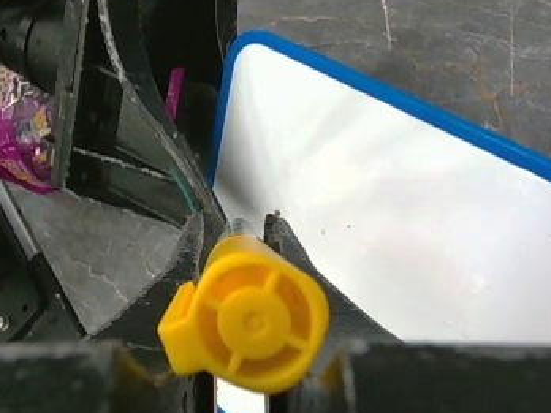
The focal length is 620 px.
Prompt: Please report the distance between the lens and the point at x=243, y=268. (Unit: cm)
Response: Roughly 7.0 centimetres

Prompt: Nearer to camera: the point at x=399, y=323, or the point at x=534, y=98?
Response: The point at x=399, y=323

Prompt: I need to know which is nearer the camera, the point at x=92, y=100 or the point at x=105, y=301.
Response: The point at x=92, y=100

Prompt: So how far is the point at x=399, y=323 from the point at x=105, y=301 (cm)?
Response: Roughly 26.4 centimetres

Prompt: Compare the depth of the point at x=235, y=214 and the point at x=168, y=359; which is closer to the camera?
Response: The point at x=168, y=359

